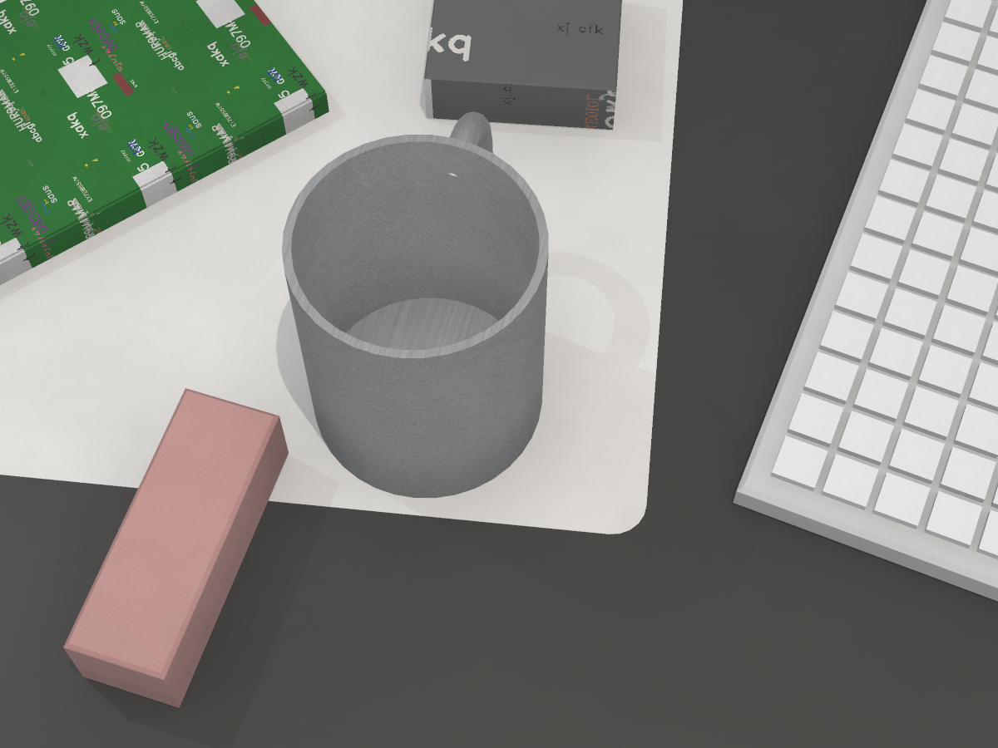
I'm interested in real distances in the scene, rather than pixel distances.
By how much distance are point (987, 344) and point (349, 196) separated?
0.800 feet

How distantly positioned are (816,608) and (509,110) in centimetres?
23.9

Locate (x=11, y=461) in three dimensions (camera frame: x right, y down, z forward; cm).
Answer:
(-18.1, 3.3, 62.9)

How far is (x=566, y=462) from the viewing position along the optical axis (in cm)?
62.8

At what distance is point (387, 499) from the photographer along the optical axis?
62.1 centimetres

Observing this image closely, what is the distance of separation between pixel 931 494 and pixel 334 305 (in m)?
0.227

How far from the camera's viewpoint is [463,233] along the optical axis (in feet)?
2.011

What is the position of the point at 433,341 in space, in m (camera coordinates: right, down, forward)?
(-0.025, -0.013, 0.648)

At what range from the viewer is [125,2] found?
71.7 cm

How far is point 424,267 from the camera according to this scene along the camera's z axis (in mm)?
638

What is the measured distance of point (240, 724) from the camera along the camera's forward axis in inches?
22.88

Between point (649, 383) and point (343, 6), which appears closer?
point (649, 383)

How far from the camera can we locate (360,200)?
0.589 metres

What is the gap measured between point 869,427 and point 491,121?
204 millimetres

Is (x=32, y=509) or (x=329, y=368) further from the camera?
(x=32, y=509)

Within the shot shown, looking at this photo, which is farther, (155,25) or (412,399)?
(155,25)

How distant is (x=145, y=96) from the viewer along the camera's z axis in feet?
2.275

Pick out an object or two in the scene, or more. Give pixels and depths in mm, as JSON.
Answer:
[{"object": "mug", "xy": [421, 284], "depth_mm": 649}]
